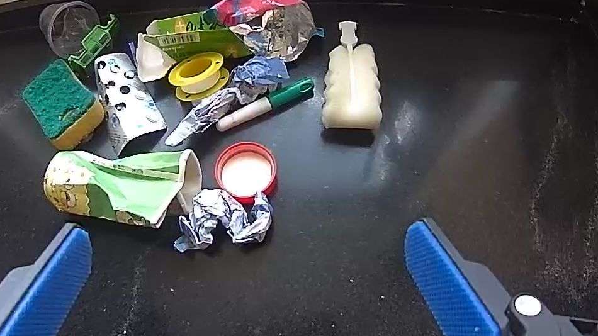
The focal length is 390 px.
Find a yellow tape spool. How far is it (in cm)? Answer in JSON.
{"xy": [197, 74], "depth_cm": 38.4}
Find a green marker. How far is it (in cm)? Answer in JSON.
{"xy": [266, 104], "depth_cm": 35.3}
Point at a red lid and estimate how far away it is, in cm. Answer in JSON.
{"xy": [245, 172], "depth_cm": 32.5}
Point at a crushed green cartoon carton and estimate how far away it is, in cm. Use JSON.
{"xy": [114, 189], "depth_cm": 29.0}
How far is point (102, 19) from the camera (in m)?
0.466
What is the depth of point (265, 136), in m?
0.349
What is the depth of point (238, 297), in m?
0.278
